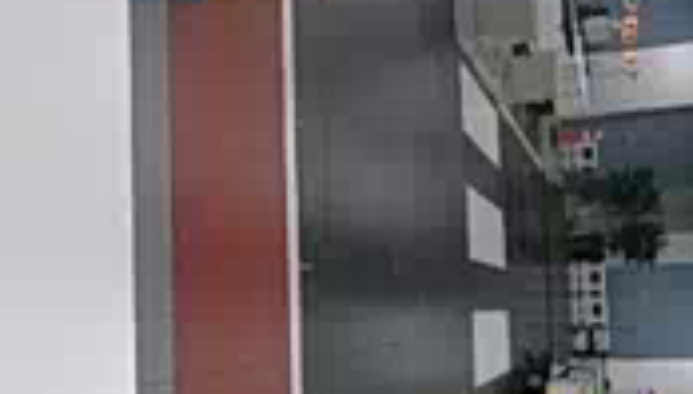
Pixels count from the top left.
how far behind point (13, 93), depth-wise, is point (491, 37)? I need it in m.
6.67 m

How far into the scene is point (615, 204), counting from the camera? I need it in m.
13.42 m

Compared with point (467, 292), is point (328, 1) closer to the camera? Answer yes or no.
yes

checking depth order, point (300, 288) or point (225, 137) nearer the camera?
point (225, 137)

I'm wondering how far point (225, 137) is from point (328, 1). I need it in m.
1.31 m

